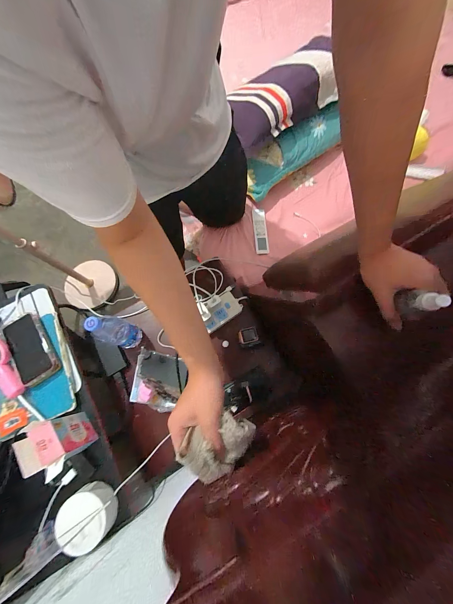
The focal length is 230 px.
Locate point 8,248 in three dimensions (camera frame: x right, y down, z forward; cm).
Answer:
(-144.3, -35.6, 150.5)

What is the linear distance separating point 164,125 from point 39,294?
53.1 centimetres

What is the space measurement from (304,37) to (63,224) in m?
1.710

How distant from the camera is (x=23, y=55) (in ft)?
0.443

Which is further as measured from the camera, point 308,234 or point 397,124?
point 308,234

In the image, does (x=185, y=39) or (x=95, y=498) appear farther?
(x=95, y=498)

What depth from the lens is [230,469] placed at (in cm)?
30.5

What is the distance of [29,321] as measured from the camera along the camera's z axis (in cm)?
53.8

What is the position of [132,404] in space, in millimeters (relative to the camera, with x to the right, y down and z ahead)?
(-255, 278, 613)

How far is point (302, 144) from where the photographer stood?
834mm

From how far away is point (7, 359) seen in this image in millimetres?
497

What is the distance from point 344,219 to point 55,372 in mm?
982

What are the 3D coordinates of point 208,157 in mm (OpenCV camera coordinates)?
(-39, -309, 487)

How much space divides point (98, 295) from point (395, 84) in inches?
56.19

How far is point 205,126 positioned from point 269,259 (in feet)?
1.590

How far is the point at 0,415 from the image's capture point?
1.583 feet

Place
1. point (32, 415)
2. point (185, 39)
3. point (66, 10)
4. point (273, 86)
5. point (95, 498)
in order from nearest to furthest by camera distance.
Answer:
point (66, 10) → point (185, 39) → point (95, 498) → point (32, 415) → point (273, 86)

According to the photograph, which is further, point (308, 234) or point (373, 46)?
point (308, 234)

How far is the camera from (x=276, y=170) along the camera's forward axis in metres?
0.825

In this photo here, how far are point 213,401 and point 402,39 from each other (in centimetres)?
42.6

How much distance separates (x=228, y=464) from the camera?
0.308 meters

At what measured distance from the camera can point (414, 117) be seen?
23.7 cm

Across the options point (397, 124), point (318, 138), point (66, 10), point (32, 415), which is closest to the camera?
point (66, 10)
